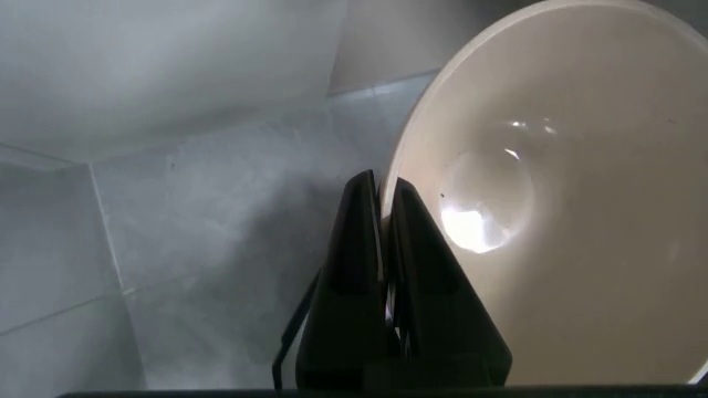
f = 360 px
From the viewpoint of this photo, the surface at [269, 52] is 15.3 in away.
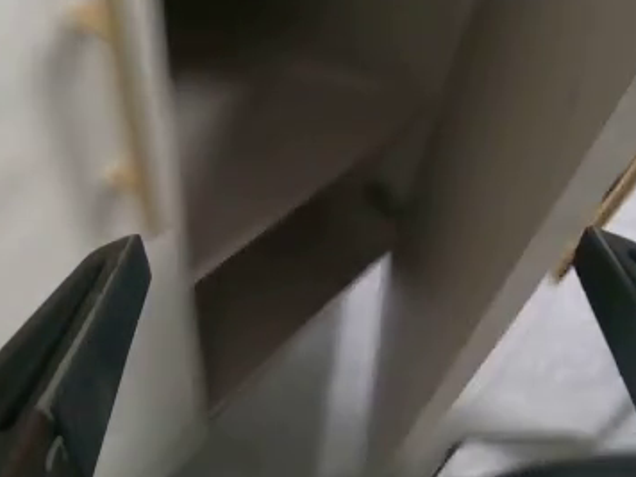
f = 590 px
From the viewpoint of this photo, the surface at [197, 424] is 26.6 in away.
